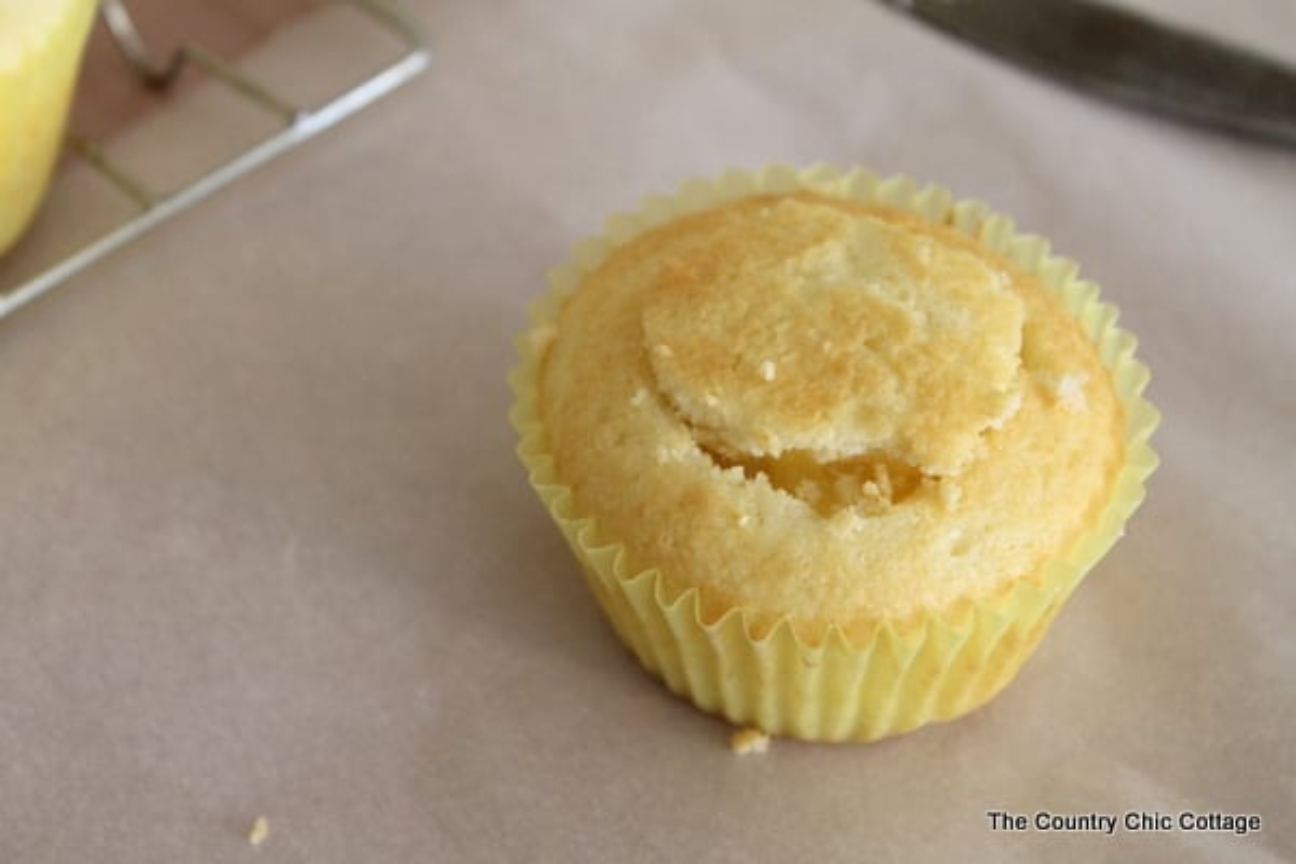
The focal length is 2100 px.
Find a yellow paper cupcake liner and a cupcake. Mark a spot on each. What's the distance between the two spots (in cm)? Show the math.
Yellow paper cupcake liner: pixel (893, 653), depth ≈ 21.6 cm
Cupcake: pixel (828, 446), depth ≈ 21.6 cm
Difference in the image plane ≈ 2.2 cm
Depth difference = 21.6 - 21.6 = 0.0 cm
Straight-line distance = √(difference in the image plane² + depth difference²) = √(2.2² + 0.0²) = 2.2 cm
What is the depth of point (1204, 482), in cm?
25.5
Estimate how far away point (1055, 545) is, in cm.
21.9
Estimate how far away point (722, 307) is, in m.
0.225
